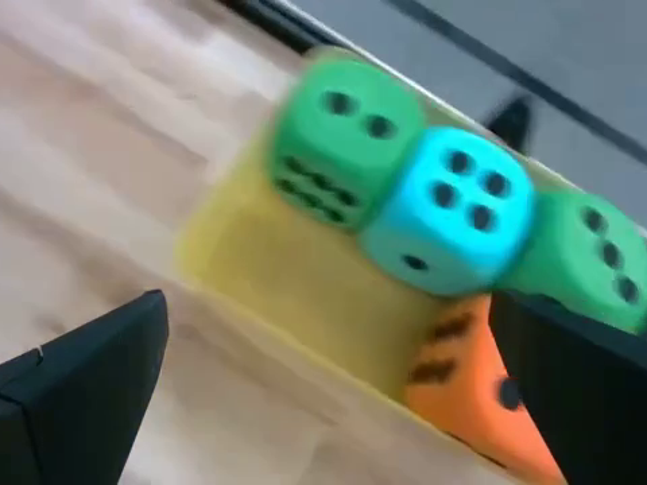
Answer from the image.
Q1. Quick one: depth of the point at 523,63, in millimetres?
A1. Approx. 1660 millimetres

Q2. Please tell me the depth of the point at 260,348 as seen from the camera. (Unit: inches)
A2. Approx. 11.3 inches

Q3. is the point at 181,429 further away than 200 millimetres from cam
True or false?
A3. True

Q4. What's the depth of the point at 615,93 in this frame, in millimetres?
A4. Approx. 1698 millimetres

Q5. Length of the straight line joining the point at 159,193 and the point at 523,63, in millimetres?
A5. Approx. 1722 millimetres

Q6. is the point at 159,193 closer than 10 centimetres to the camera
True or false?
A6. False

